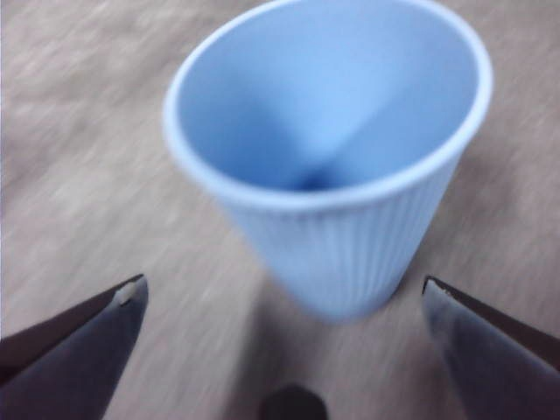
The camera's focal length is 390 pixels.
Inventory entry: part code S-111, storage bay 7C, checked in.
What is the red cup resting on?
The cup is blue, not red, and it rests on a grey-brown surface.

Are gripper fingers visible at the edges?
Yes, on both sides.

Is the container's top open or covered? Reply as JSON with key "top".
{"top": "open"}

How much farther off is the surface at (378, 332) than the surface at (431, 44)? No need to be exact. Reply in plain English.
From the viewpoint, the surface at (378, 332) is farther than the surface at (431, 44) by approximately 6cm.

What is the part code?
The part code is S-111.

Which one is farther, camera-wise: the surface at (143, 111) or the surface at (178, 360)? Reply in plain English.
From the camera's viewpoint, the farther of the surface at (143, 111) and the surface at (178, 360) is the surface at (143, 111).

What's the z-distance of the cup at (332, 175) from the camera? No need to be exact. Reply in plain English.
The camera is separated from the cup at (332, 175) by 17cm.

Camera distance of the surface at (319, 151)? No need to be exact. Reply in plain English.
In camera coordinates, the surface at (319, 151) has a depth of 17cm.

